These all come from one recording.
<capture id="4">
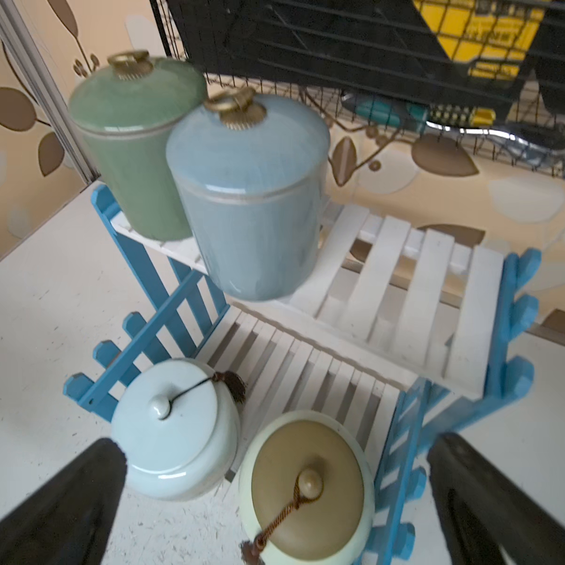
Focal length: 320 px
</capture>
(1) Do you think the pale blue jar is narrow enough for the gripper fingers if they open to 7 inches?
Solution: yes
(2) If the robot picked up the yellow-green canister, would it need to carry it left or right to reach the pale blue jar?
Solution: right
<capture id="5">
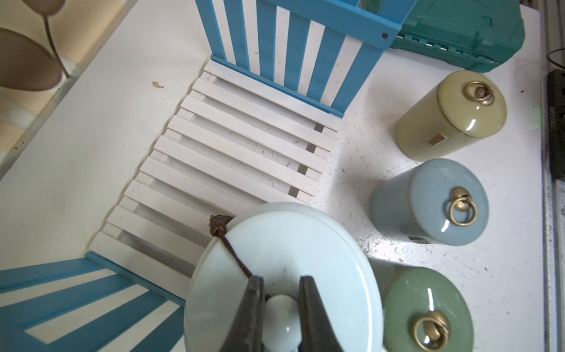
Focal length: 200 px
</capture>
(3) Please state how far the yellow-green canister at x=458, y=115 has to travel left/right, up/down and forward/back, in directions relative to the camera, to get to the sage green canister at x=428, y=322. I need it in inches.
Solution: left 3.0 inches / down 6.6 inches / back 2.4 inches
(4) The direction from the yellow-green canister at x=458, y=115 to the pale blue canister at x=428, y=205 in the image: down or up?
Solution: down
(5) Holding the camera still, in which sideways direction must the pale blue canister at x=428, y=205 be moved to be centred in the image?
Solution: left
